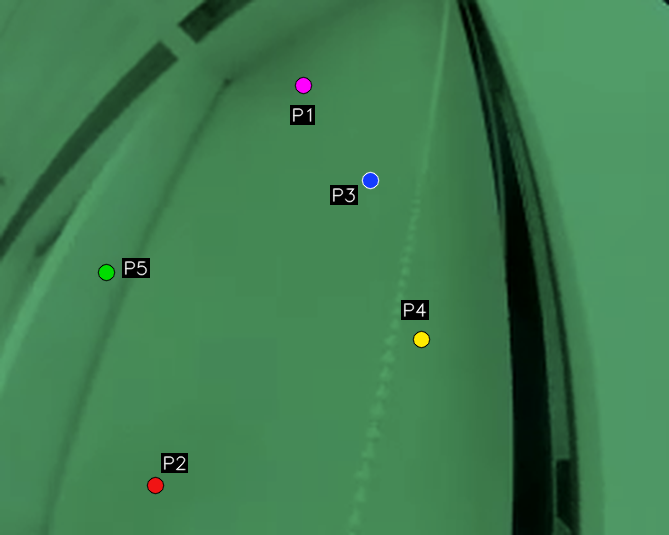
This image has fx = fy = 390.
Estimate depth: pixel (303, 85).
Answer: It's roughly 753 mm from the lens.
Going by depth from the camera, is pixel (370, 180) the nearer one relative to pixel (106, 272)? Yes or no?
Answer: Yes.
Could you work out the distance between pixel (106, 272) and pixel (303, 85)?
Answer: I get 527 mm.
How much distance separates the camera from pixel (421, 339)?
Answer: Depth: 260 mm.
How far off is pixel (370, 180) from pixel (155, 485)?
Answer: Roughly 397 mm in a straight line.
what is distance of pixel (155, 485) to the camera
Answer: Roughly 343 mm.
